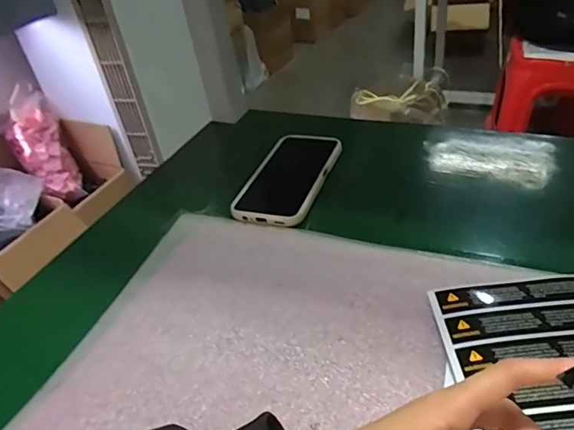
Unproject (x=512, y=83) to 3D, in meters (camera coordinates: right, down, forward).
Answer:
(0.704, -0.409, 1.469)

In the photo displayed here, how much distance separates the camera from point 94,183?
1.838m

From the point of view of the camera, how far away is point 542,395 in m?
0.296

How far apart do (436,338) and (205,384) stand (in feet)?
0.568

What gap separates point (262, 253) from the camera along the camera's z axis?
463 mm

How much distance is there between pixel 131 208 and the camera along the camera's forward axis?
59.2 cm

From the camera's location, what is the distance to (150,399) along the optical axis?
34.7 centimetres

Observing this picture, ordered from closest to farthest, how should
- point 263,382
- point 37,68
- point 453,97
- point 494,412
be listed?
point 494,412 → point 263,382 → point 37,68 → point 453,97

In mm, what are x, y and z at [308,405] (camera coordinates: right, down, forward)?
(15, 133, 333)

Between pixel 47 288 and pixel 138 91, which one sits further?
pixel 138 91

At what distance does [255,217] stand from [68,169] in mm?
1518

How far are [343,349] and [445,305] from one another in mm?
87

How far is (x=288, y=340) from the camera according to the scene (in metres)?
0.370

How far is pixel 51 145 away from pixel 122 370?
163.3 centimetres

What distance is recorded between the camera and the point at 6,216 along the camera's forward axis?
5.095 feet

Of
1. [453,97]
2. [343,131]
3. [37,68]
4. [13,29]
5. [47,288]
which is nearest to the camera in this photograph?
[47,288]

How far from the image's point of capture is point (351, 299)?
38.8cm

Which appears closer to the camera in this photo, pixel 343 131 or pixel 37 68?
pixel 343 131

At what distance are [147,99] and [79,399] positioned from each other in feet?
4.966

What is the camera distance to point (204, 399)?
34.5 cm

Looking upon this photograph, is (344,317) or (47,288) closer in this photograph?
(344,317)

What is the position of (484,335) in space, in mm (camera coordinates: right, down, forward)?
(144, 88, 341)

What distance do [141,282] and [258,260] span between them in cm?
11.1
